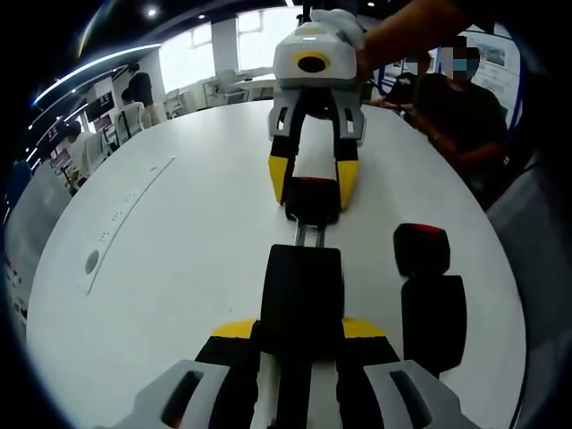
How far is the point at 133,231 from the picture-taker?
0.182 meters

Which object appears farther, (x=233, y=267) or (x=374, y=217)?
(x=374, y=217)

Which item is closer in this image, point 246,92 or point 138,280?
point 138,280

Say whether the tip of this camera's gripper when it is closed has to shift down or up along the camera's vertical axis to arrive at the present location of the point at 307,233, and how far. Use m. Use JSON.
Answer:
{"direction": "up", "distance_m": 0.054}

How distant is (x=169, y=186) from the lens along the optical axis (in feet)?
0.784

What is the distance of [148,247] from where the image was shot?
167 millimetres

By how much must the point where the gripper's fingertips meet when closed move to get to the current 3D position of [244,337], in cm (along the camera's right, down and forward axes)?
(-2.9, -0.4, -3.5)

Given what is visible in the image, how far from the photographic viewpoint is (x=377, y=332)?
3.25 inches

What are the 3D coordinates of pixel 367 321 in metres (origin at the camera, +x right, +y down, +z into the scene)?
(0.054, 0.069, 0.121)

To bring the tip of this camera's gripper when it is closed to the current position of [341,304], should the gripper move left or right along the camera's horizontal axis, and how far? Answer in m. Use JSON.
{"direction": "right", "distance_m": 0.023}

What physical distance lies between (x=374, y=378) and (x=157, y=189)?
1.082 ft

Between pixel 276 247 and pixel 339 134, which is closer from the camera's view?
pixel 276 247

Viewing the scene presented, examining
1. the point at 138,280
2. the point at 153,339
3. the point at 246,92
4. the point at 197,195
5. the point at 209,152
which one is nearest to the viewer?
the point at 153,339

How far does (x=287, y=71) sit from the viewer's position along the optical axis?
134 millimetres

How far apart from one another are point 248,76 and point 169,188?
14.065 feet

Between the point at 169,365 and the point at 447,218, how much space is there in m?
0.330

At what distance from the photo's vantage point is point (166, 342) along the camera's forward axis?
0.106 metres

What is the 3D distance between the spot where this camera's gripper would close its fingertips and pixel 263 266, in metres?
0.056

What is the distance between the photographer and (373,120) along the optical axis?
1.341 ft

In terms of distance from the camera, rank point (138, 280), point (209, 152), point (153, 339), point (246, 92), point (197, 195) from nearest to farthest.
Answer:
point (153, 339) < point (138, 280) < point (197, 195) < point (209, 152) < point (246, 92)

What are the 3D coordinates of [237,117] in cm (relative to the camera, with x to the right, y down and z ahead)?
(-15.9, -30.5, 43.9)

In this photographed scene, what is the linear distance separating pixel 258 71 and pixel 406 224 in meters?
4.446

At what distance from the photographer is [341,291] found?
0.105m

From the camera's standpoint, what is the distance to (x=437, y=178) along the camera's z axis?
242 mm

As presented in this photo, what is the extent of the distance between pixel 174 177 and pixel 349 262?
284mm

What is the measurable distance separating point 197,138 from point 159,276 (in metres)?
0.349

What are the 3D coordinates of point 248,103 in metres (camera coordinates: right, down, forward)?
(-0.172, -0.457, 0.567)
